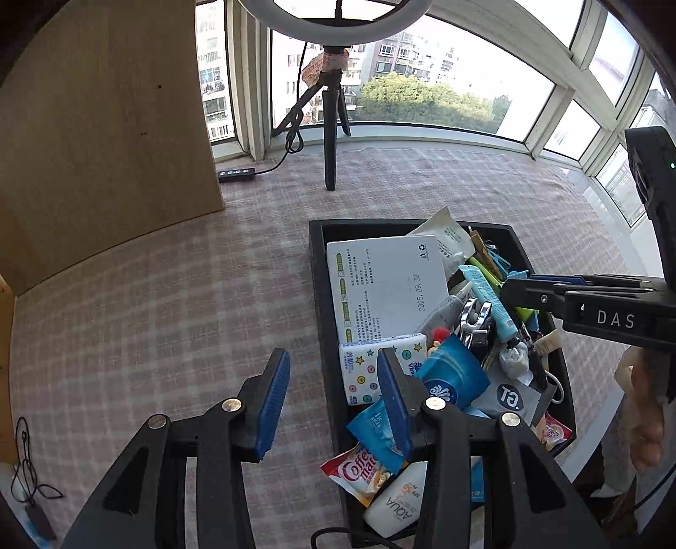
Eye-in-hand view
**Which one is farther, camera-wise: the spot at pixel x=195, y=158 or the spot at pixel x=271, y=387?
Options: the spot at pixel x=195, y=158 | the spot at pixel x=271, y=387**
the spot at pixel x=195, y=158

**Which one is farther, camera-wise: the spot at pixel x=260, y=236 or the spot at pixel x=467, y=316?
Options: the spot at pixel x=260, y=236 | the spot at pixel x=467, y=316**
the spot at pixel x=260, y=236

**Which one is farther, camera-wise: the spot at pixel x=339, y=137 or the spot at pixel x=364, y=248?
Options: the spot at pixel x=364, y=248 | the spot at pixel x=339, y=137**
the spot at pixel x=339, y=137

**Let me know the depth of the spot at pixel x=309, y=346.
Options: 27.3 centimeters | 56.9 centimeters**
27.3 centimeters

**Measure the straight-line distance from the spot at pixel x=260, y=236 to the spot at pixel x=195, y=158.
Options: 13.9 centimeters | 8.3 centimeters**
13.9 centimeters

